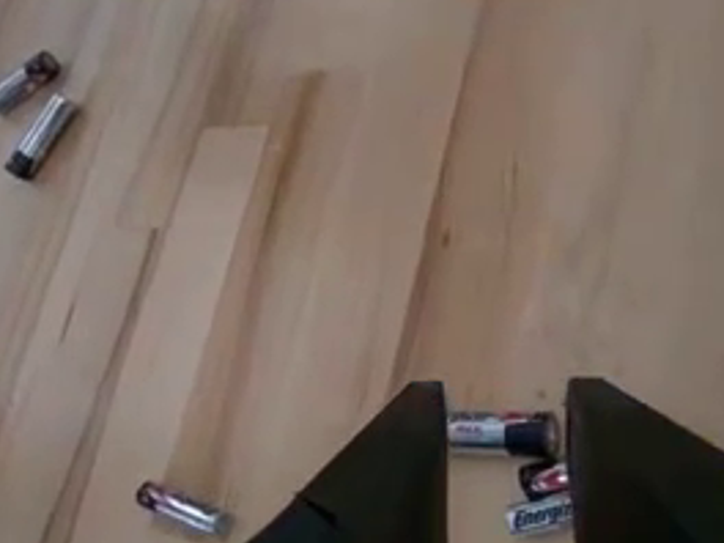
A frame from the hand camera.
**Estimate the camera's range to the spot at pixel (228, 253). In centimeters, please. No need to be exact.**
About 38 cm.

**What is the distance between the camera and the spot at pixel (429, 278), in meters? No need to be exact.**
Maybe 0.32 m.

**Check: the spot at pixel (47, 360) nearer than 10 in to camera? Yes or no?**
No

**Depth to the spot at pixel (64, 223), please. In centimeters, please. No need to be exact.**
About 45 cm.

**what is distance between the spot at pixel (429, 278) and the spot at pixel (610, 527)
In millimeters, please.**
They're about 239 mm apart.

